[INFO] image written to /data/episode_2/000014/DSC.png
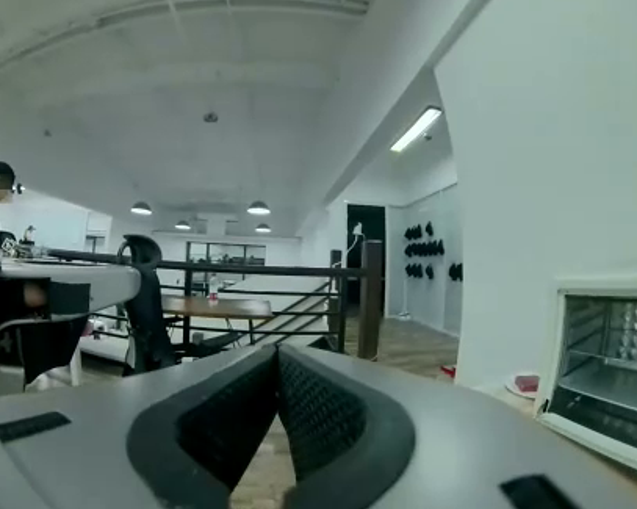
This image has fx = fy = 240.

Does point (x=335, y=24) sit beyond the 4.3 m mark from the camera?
No.

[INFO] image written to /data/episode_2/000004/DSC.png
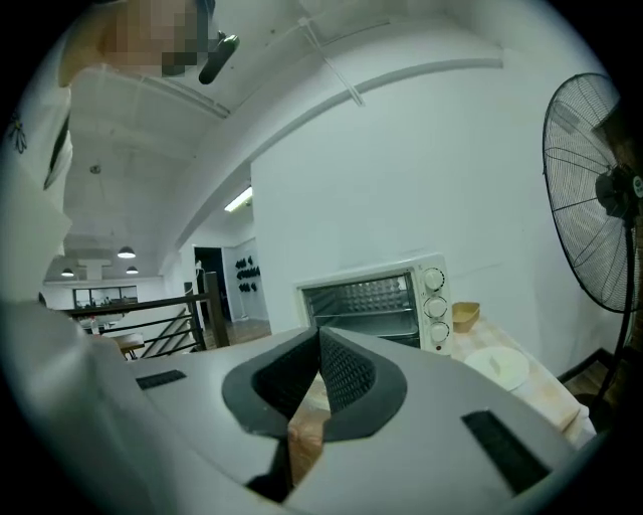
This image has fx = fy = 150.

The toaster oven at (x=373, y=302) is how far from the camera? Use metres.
About 0.59 m.

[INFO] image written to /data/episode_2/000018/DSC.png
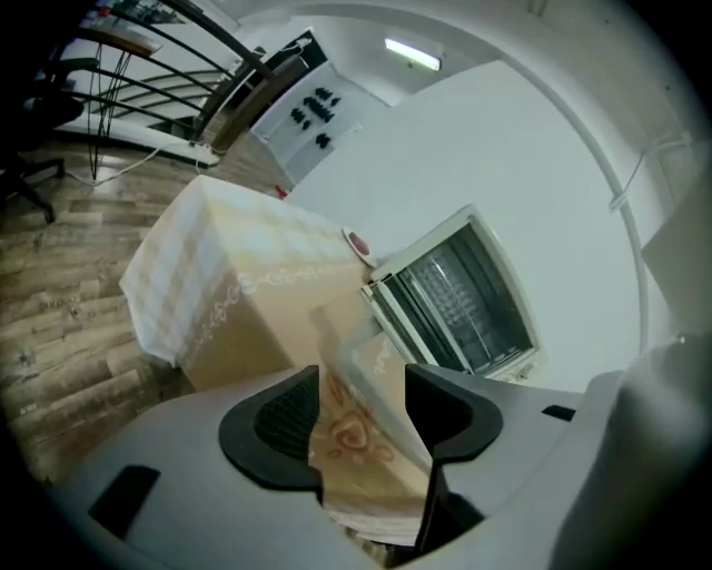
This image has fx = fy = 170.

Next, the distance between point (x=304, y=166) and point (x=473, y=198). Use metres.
About 3.21 m.

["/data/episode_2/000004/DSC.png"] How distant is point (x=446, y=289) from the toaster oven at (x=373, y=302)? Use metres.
About 0.34 m.

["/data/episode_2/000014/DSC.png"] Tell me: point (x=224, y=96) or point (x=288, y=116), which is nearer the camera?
Point (x=224, y=96).

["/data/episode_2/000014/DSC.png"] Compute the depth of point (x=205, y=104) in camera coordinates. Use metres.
About 2.94 m.

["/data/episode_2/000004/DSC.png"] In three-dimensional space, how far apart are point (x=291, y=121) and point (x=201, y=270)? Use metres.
About 2.00 m.

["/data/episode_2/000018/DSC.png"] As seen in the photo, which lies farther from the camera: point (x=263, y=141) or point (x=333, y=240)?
Point (x=263, y=141).

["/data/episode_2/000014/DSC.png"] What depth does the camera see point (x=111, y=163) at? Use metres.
About 4.00 m.

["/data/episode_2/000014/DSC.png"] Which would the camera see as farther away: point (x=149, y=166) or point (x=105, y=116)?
Point (x=149, y=166).

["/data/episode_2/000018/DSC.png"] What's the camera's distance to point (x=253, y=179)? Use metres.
About 1.74 m.

